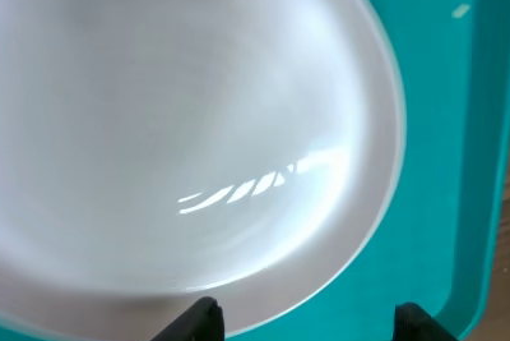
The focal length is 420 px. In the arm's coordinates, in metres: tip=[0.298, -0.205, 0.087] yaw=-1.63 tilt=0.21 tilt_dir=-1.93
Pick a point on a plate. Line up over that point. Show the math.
Plate: at (153, 100)
Spot straight below the gripper: (264, 148)
Offset right in the image ≈ -0.039 m
Offset up in the image ≈ 0.024 m
Image right, in the arm's axes = (cos(yaw), sin(yaw)) = (cos(-1.63), sin(-1.63)) = (-0.059, -0.998)
Image up, in the arm's axes = (-sin(yaw), cos(yaw)) = (0.998, -0.059)
Move = offset right × image right + offset up × image up = -0.039 × (-0.059, -0.998) + 0.024 × (0.998, -0.059) = (0.026, 0.038) m
New position = tip + move = (0.298, -0.205) + (0.026, 0.038) = (0.324, -0.167) m
Distance to move = √(0.026² + 0.038²) = 0.046 m
Already lined up (within 0.02 m)? 0.046 ≥ 0.02, so no
